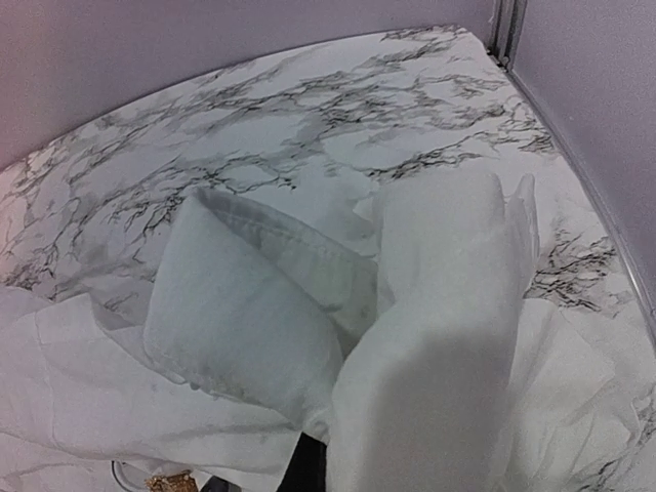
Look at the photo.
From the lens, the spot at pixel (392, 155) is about 28.9 cm away.
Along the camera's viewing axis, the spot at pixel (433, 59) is 34.8 cm out.
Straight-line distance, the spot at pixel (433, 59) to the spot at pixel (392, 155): 16.0 cm.
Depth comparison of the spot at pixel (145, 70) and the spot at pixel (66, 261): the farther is the spot at pixel (145, 70).
